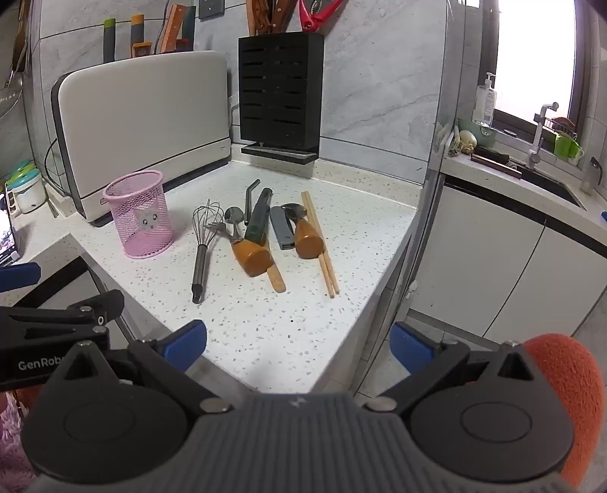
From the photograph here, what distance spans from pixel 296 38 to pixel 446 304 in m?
1.10

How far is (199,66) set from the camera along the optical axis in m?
0.45

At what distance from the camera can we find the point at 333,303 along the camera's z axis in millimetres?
294

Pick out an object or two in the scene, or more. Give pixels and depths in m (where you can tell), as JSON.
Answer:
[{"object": "speckled counter", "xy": [273, 303], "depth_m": 0.291}, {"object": "metal whisk", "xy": [203, 247], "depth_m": 0.339}, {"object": "sink", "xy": [546, 178]}, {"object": "pink mesh cup", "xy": [139, 214]}, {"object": "bent metal straw", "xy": [248, 205], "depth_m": 0.456}]

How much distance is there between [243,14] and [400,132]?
0.42m

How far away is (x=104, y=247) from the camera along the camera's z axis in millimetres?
364

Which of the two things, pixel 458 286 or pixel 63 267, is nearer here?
pixel 63 267

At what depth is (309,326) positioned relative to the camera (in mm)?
269

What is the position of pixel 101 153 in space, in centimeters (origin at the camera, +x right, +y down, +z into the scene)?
(-32.5, -16.7, 36.3)

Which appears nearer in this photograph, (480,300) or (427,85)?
(427,85)

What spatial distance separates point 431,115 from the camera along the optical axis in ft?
1.27

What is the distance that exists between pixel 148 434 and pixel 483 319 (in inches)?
50.17

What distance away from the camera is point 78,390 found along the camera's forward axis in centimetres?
4.9

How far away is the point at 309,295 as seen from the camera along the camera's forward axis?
0.30 m

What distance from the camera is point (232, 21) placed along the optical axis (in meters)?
0.46

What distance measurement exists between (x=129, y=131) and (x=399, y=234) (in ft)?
1.57

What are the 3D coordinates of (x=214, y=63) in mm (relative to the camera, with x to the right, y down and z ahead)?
(-177, -398, 476)

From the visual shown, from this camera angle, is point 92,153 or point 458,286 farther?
point 458,286
